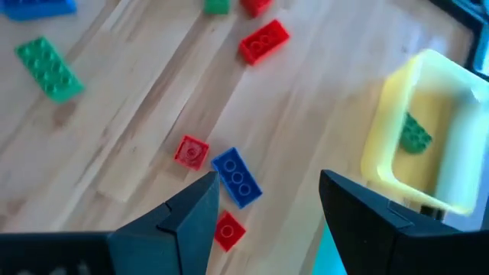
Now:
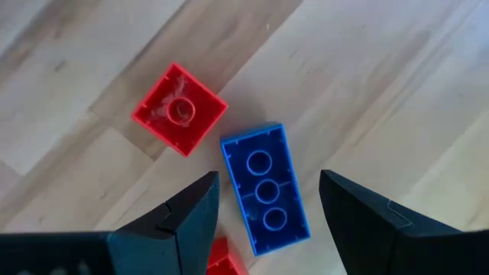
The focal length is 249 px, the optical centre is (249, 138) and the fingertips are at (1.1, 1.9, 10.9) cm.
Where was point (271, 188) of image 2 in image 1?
[238, 176]
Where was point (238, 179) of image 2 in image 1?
[222, 175]
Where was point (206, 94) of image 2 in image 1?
[200, 143]
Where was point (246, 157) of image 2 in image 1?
[223, 164]
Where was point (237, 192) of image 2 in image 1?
[224, 181]
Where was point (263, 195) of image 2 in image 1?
[236, 180]
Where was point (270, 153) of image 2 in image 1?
[234, 160]
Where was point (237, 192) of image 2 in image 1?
[224, 182]
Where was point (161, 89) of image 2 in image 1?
[182, 146]
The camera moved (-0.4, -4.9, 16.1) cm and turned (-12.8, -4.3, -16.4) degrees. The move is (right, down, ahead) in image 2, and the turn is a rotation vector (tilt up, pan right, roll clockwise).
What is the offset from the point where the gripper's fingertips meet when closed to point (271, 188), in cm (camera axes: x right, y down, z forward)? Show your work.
Match in image 1: (238, 176)
Lens distortion: small
Without the rotation = (238, 176) rotated by (12.8, 4.3, 16.4) degrees = (254, 119)
Parallax in y = 119 - 188 = -69 px
Pixels from centre = 119 - 138 = -19 px
Depth = (focal length · move down - pixels from centre · move ahead) / parallax = (249 · (-4.9) - (-19) · 16.1) / (-69) = (-1220.1 - (-305.9)) / (-69) = -914.2 / (-69) = 13.2 cm
Right of the camera = (x - centre x) · depth / focal length = (271 - 249) · 13.2 / 249 = 1.2 cm
Down from the camera = (y - centre y) · depth / focal length = (188 - 138) · 13.2 / 249 = 2.7 cm
From the fingertips = (right, down, depth) - fingertips = (1.2, 2.7, 13.2) - (1.1, 1.9, 10.9) = (0.1, 0.8, 2.3) cm
Would closing now pinch that exact spot? no
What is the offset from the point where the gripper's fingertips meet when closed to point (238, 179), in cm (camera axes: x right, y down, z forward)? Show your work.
Match in image 1: (222, 175)
Lens distortion: small
Without the rotation = (222, 175) rotated by (12.8, 4.3, 16.4) degrees = (239, 113)
Parallax in y = 113 - 179 = -66 px
Pixels from centre = 113 - 138 = -25 px
Depth = (focal length · move down - pixels from centre · move ahead) / parallax = (249 · (-4.9) - (-25) · 16.1) / (-66) = (-1220.1 - (-402.5)) / (-66) = -817.6 / (-66) = 12.4 cm
Right of the camera = (x - centre x) · depth / focal length = (238 - 249) · 12.4 / 249 = -0.5 cm
Down from the camera = (y - centre y) · depth / focal length = (179 - 138) · 12.4 / 249 = 2.0 cm
From the fingertips = (right, down, depth) - fingertips = (-0.5, 2.0, 12.4) - (1.1, 1.9, 10.9) = (-1.6, 0.1, 1.5) cm
Would closing now pinch that exact spot? maybe
